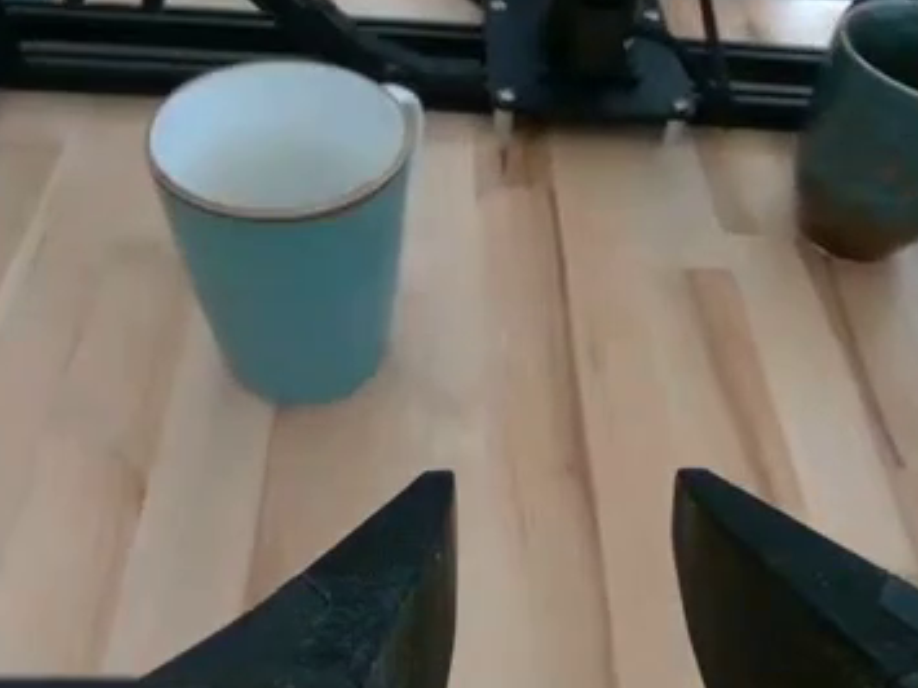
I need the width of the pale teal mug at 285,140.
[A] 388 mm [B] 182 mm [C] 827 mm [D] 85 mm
D

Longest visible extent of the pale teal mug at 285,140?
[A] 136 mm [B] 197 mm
A

